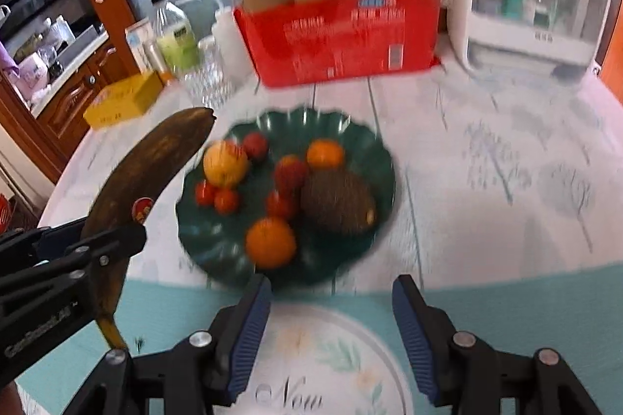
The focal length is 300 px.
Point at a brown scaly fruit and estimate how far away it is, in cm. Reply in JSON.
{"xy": [336, 198], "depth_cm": 25.0}
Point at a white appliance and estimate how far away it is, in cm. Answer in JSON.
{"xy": [508, 27], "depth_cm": 31.3}
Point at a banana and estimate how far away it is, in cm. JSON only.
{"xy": [153, 163], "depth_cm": 14.7}
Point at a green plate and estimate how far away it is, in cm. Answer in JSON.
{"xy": [213, 238], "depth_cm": 29.7}
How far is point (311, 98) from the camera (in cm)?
42.8
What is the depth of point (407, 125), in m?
0.370
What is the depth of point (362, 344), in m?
0.233
